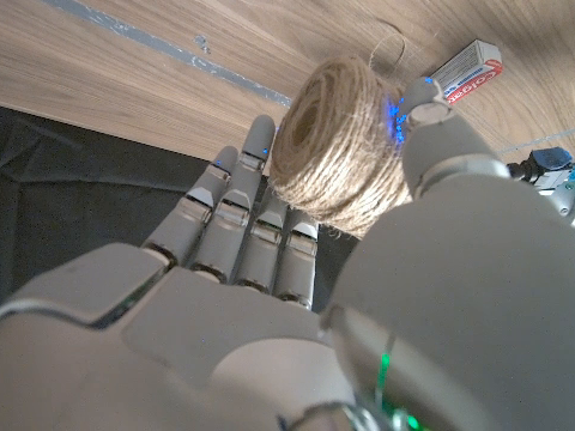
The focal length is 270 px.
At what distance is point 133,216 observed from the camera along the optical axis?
0.480m

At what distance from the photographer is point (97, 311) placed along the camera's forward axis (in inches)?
2.11

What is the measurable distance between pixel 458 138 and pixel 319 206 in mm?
53

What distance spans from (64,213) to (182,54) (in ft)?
1.069

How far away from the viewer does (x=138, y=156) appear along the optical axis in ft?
1.646

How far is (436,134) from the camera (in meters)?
0.087

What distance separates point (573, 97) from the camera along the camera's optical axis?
43.1 centimetres

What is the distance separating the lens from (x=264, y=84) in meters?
0.370

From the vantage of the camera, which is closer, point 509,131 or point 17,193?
point 17,193

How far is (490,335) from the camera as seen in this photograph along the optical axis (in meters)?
0.043

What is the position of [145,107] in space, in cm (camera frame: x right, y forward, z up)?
(-22.3, 40.4, 15.6)

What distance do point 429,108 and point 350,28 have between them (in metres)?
0.248

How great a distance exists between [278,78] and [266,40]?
0.060 m

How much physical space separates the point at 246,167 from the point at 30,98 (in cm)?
46.2

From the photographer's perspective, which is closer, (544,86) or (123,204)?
(544,86)

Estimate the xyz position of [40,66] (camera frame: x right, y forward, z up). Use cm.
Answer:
(-31.4, 31.8, 17.5)

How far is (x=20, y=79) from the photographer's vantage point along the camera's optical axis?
337 mm

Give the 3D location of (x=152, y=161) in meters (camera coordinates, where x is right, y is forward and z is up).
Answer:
(-0.271, 0.516, 0.101)

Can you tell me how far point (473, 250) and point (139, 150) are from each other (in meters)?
0.573

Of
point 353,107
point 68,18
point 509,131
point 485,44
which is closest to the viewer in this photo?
point 353,107

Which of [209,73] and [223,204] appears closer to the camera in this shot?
[223,204]

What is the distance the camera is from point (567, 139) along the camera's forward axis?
551 millimetres

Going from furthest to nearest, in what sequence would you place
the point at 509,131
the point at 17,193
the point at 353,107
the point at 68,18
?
the point at 509,131 → the point at 17,193 → the point at 68,18 → the point at 353,107
